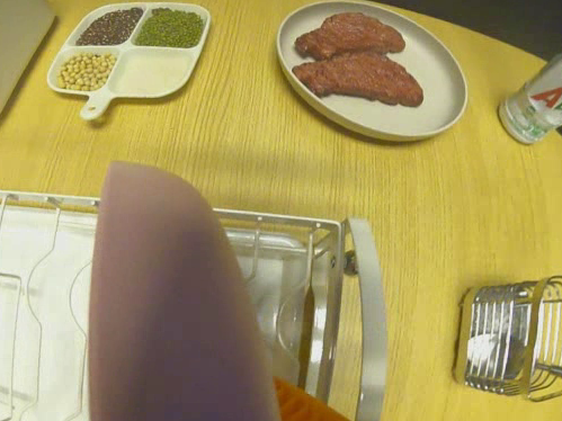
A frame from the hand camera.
Q1. closest to cam between the spot at <53, 167> and the spot at <475, 360>?
a: the spot at <475, 360>
b: the spot at <53, 167>
A1. a

Q2. closest to cam between the spot at <83, 307> and the round wooden table at <488, 202>?
a: the spot at <83, 307>
b: the round wooden table at <488, 202>
A2. a

Q3. closest to cam between the spot at <148, 115> and the spot at <277, 327>?
a: the spot at <148, 115>
b: the spot at <277, 327>
A3. b

Q4. closest to cam between the spot at <543, 302> and the spot at <479, 32>?
a: the spot at <479, 32>
b: the spot at <543, 302>
A4. b

